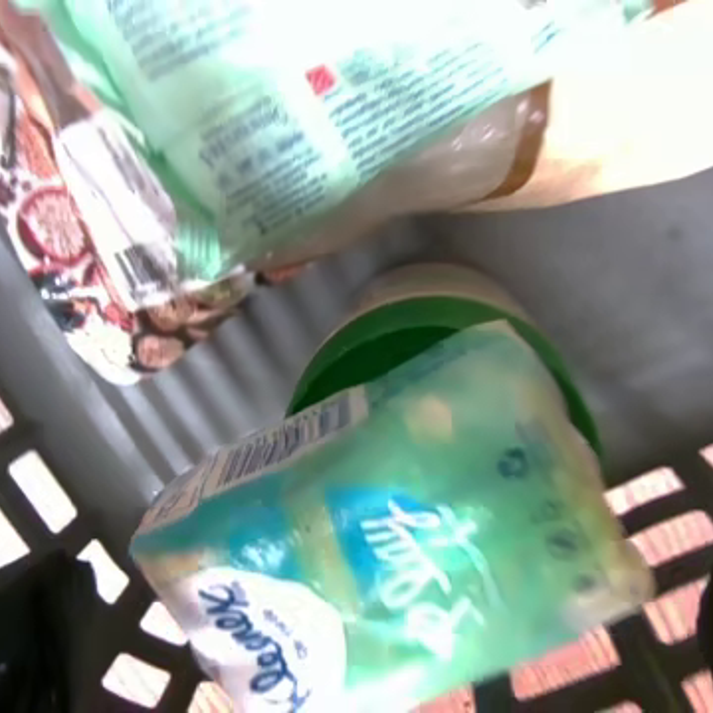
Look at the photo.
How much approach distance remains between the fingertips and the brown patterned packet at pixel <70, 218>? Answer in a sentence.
To be level with the brown patterned packet at pixel <70, 218>, the gripper must still advance 107 mm.
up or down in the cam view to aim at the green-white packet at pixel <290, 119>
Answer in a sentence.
To line up on the green-white packet at pixel <290, 119>, the camera view shows the gripper should go up.
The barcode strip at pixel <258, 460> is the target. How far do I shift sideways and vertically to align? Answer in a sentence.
The alignment correction needed for the barcode strip at pixel <258, 460> in the gripper frame is 22 mm to the left and 7 mm up.
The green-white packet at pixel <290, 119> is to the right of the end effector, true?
No
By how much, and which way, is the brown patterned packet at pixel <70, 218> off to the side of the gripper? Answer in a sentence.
The sideways correction needed to align the end effector with the brown patterned packet at pixel <70, 218> is 89 mm to the left.
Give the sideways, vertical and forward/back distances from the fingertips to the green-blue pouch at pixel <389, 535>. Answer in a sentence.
The displacement from the fingertips to the green-blue pouch at pixel <389, 535> in the end-effector frame is 1 mm to the right, 3 mm up and 7 mm forward.
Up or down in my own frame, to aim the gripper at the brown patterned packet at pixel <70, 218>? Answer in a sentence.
In gripper coordinates, the vertical direction toward the brown patterned packet at pixel <70, 218> is up.
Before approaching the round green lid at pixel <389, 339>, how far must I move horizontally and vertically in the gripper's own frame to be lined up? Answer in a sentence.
In gripper coordinates, pointing the fingers straight at the round green lid at pixel <389, 339> calls for a shift of 1 mm to the right and 21 mm up.
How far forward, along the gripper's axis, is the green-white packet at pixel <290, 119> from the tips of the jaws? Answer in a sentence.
The remaining forward travel before the fingers are even with the green-white packet at pixel <290, 119> is 73 mm.
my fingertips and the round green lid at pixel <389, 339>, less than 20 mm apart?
No
